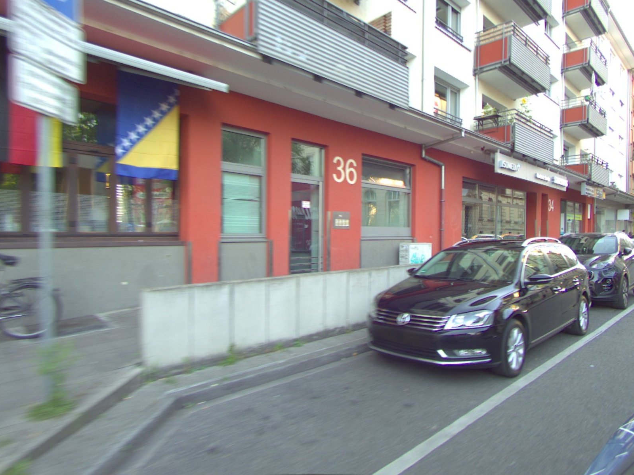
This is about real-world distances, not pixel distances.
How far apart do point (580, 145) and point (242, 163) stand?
22805mm

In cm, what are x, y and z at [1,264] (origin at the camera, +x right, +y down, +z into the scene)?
(-375, 31, 466)

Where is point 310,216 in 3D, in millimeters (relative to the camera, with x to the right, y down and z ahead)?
(-148, -495, 9426)

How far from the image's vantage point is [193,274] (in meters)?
6.71

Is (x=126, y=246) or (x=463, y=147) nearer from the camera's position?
(x=126, y=246)

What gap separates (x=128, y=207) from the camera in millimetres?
6506

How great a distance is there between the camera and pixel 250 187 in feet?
25.4

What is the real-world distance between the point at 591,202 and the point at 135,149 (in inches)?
1082

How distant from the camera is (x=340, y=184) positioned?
30.0 feet

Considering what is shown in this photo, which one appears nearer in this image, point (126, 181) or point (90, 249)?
point (90, 249)

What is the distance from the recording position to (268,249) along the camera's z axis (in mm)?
7905

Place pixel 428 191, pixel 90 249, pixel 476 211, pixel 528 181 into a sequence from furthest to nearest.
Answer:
pixel 476 211 → pixel 528 181 → pixel 428 191 → pixel 90 249

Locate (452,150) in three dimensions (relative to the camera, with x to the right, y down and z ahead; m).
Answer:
(4.34, -2.69, 12.62)

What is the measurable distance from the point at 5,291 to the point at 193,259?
2657 mm

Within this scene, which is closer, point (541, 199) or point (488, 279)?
point (488, 279)

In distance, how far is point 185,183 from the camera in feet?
22.1

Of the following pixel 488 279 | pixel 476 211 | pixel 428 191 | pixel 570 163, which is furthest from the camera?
pixel 476 211

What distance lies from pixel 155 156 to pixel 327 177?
157 inches

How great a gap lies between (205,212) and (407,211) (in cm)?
659

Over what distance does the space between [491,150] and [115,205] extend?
1096cm

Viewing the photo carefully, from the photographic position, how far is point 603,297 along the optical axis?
8.12 m

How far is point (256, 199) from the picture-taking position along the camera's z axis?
7899 mm

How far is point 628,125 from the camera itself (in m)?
33.3
